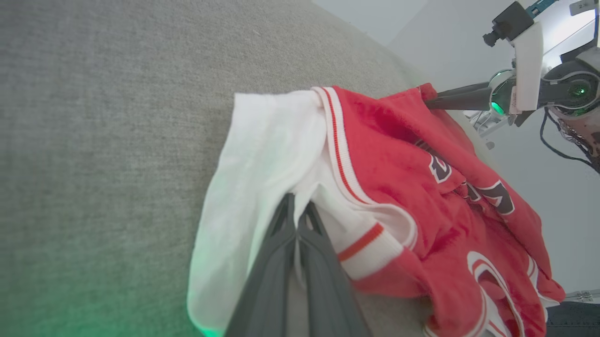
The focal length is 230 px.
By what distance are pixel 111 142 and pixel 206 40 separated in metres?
0.077

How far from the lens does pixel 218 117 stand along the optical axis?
0.338ft

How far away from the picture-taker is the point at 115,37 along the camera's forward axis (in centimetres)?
9.3

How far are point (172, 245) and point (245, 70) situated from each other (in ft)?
0.320

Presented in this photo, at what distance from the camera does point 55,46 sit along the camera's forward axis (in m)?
0.078

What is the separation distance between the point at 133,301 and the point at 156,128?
0.194 feet

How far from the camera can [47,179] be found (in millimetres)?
63

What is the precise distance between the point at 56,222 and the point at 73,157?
2.0 cm

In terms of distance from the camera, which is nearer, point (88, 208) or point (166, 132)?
point (88, 208)

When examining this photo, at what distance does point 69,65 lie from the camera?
0.256 ft

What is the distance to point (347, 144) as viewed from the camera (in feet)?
0.429

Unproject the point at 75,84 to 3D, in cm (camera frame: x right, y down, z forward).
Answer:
(-7.9, -3.4, 7.7)

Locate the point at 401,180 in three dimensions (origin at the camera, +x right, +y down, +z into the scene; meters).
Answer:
(0.063, 0.001, 0.141)

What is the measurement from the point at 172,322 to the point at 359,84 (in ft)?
0.692

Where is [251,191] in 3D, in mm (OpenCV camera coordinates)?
(-19, 5, 93)

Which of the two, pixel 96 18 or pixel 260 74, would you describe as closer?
pixel 96 18

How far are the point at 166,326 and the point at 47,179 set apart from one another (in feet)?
0.181

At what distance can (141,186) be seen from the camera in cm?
7.6

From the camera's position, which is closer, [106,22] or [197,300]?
[197,300]

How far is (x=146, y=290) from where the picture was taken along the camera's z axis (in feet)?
0.217

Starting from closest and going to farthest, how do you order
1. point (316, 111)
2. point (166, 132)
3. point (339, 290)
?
point (339, 290)
point (166, 132)
point (316, 111)

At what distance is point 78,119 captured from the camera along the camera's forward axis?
0.240ft

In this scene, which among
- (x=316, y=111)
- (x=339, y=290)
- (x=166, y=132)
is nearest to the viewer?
(x=339, y=290)
